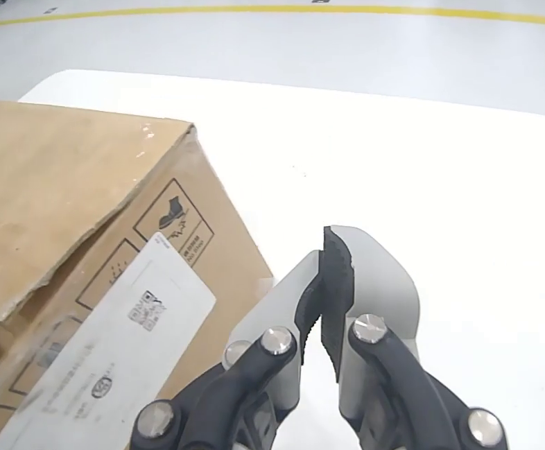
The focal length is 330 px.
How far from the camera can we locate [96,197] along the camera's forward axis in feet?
0.534

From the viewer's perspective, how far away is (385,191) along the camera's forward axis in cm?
33.2

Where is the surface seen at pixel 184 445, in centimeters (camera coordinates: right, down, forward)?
(-1.8, 4.3, 6.4)

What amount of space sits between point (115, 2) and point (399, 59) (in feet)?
8.582

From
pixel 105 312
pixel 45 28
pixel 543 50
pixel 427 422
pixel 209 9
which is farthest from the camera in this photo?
pixel 45 28

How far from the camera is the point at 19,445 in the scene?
5.36 inches

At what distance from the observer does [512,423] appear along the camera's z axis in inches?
7.28

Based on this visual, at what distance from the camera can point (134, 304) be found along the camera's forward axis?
173mm

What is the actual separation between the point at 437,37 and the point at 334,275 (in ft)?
6.481

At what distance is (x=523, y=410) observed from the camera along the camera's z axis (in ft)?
0.614

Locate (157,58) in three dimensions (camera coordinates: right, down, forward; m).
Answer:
(-0.696, -0.981, 2.163)

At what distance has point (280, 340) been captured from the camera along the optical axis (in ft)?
0.271

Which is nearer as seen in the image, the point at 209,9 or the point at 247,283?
the point at 247,283

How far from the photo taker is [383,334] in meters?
0.078

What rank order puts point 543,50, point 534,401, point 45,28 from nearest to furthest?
1. point 534,401
2. point 543,50
3. point 45,28

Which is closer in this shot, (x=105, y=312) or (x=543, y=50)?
(x=105, y=312)

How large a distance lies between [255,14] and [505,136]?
2.298 meters

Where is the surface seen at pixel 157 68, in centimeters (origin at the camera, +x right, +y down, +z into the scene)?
(-67.2, -89.0, 208.7)

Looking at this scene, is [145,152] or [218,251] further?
[218,251]

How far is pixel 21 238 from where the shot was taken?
15.8cm

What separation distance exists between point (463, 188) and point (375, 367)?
11.52 inches

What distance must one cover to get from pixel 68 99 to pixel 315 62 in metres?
1.367

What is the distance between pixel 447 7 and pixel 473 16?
0.184m
